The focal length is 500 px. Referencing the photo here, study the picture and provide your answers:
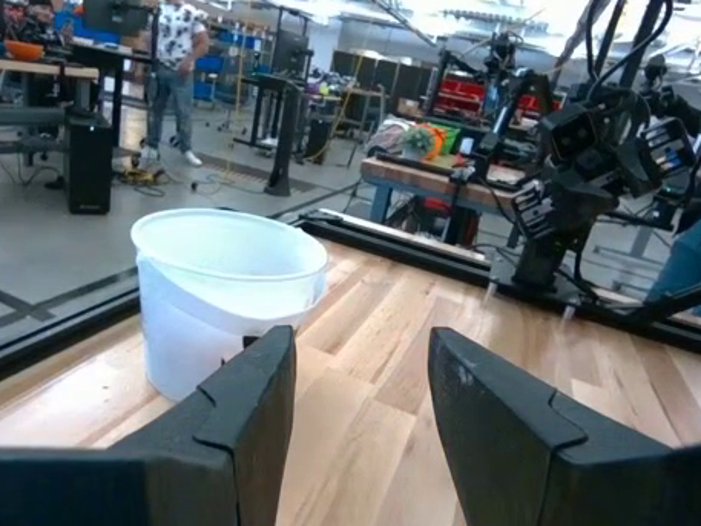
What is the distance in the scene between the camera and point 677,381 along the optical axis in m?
0.59

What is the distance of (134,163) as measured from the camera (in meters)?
4.19

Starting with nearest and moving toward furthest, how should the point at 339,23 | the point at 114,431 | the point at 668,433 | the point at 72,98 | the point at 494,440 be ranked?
the point at 494,440 → the point at 114,431 → the point at 668,433 → the point at 72,98 → the point at 339,23

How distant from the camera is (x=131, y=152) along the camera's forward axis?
4.23m

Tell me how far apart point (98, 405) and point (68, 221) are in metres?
3.16

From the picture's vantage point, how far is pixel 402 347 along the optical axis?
0.52 meters

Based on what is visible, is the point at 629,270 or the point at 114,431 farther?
the point at 629,270

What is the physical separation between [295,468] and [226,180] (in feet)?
15.46

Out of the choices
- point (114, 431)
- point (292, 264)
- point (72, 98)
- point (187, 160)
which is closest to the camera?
point (114, 431)

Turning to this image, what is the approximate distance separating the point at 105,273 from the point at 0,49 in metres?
1.87

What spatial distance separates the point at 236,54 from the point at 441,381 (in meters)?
5.28

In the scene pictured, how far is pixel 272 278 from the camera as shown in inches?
12.75

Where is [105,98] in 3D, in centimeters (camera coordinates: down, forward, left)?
(-143.9, 422.5, 215.4)

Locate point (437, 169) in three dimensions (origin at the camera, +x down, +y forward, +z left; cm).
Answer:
(-36.0, 193.8, -33.3)

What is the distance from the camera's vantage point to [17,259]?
2398 mm

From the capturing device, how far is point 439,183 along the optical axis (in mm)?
1807

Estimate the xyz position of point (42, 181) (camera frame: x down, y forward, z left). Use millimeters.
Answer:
(-616, 3611, 2335)

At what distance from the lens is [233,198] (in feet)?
14.14

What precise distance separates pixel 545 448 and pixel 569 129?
56.2 centimetres

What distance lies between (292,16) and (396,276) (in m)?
4.51

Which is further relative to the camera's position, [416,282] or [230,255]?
[416,282]

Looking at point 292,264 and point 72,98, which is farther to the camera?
point 72,98

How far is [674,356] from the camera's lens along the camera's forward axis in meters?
0.66
